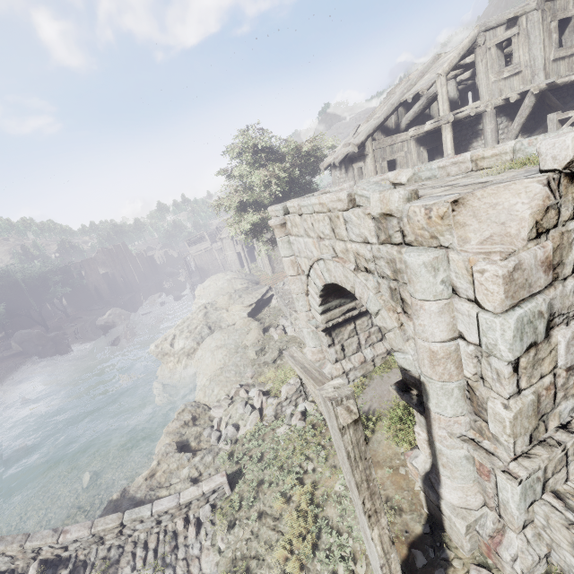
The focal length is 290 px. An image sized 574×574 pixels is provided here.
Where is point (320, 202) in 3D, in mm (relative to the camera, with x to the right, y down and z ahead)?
(696, -1753, 5938)

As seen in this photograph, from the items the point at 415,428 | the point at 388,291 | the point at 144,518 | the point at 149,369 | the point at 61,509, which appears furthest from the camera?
the point at 149,369

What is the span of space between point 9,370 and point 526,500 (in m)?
46.8

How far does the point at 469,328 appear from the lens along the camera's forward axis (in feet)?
11.9

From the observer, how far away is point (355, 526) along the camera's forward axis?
6027 mm

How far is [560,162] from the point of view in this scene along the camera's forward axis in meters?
2.94

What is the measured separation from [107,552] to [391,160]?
23.4 metres

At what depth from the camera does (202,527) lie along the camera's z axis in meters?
7.94

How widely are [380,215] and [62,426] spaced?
82.4 feet

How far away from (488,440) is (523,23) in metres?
15.1

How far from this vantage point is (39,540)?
23.5 feet

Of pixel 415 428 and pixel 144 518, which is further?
pixel 144 518

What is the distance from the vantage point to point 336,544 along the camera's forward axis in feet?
19.5

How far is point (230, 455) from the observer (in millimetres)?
10359

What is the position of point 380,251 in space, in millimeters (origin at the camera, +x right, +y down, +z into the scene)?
(1551, -586, 4750)

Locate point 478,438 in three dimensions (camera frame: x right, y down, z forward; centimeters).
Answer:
(277, 218, 414)

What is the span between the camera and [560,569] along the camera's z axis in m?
4.19

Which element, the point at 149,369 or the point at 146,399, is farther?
the point at 149,369

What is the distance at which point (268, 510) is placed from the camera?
24.6 feet

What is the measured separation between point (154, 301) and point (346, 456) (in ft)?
176

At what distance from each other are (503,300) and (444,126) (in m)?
13.3

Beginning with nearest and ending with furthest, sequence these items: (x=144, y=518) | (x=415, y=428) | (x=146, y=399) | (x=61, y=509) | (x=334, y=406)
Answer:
(x=334, y=406), (x=415, y=428), (x=144, y=518), (x=61, y=509), (x=146, y=399)

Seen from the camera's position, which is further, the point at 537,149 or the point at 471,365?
the point at 471,365
